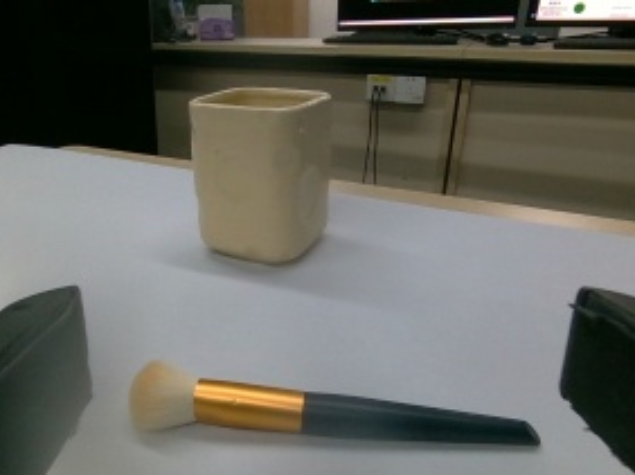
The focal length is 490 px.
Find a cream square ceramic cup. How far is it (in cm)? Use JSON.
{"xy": [260, 127], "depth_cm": 29.9}
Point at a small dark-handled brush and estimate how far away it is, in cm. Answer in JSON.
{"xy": [176, 399], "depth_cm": 20.4}
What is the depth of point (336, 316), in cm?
29.0
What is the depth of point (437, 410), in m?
0.21
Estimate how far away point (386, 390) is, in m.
0.23
